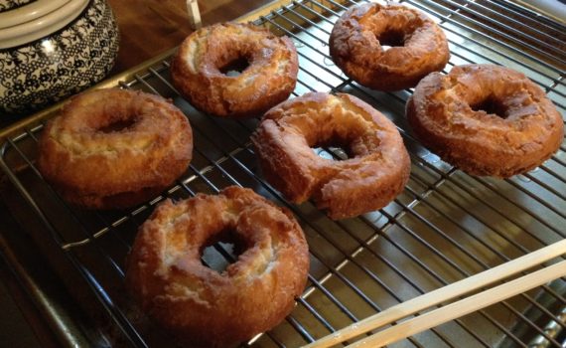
[request] What's the camera depth reading for the doughnut at column 331, row 176? Tell me briefly.
[reply] About 42.5 cm from the camera.
[request] Taking the point at column 175, row 276 as the closer one, how much farther is the point at column 313, row 123? Answer in a sentence.
[reply] It's 7.3 cm farther away.
[request] In this photo, does the point at column 339, row 209 lie less than 80 cm from the point the shot was taken from? Write 1 for yes and 0 for no.
[reply] 1
[request] How far away does the point at column 44, row 92 sit from the point where this was shot? Answer in a sentence.
[reply] I'd say 46.3 cm.
[request] Kindly provide the distance between the doughnut at column 331, row 176 and the point at column 44, row 92. Tell me briefly.
[reply] ~17.7 cm
[request] What's the straight distance from the point at column 175, row 276 over to the point at column 339, row 209? Tell me briefly.
[reply] Approximately 9.7 cm.
